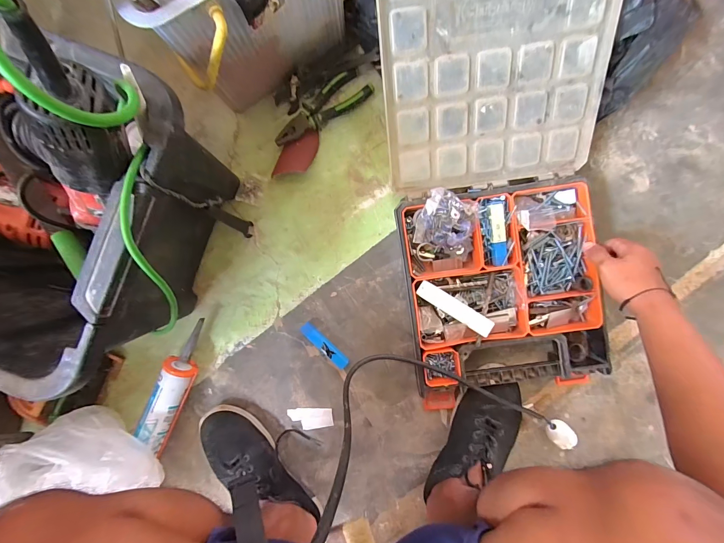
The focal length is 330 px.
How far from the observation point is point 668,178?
532mm

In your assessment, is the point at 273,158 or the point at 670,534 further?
the point at 273,158

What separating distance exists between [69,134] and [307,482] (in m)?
0.576

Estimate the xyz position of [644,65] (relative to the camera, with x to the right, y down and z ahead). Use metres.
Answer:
(0.381, -0.279, 0.446)

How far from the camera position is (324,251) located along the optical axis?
0.552 metres

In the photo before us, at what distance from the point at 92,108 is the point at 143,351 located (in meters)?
0.461

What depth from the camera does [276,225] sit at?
0.553 metres

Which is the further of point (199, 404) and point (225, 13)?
point (199, 404)

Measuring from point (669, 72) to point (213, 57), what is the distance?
68.0 centimetres

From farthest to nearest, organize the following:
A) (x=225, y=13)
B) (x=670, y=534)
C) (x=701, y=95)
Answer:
(x=701, y=95), (x=225, y=13), (x=670, y=534)

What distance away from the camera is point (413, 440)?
559 mm

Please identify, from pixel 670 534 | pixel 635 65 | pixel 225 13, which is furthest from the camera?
pixel 635 65

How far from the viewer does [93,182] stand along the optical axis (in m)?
0.297

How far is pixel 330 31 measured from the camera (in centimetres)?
48.7

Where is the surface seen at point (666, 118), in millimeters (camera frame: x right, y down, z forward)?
(485, -244, 526)

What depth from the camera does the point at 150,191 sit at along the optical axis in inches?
11.99

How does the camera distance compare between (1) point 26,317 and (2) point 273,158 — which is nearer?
(1) point 26,317

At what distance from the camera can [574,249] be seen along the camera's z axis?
50.0 cm

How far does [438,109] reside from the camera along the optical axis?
45.3cm

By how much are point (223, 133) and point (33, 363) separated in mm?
403

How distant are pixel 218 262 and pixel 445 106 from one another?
1.401 feet

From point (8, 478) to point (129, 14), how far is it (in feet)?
2.052

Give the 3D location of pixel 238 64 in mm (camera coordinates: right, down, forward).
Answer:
(-165, -276, 441)
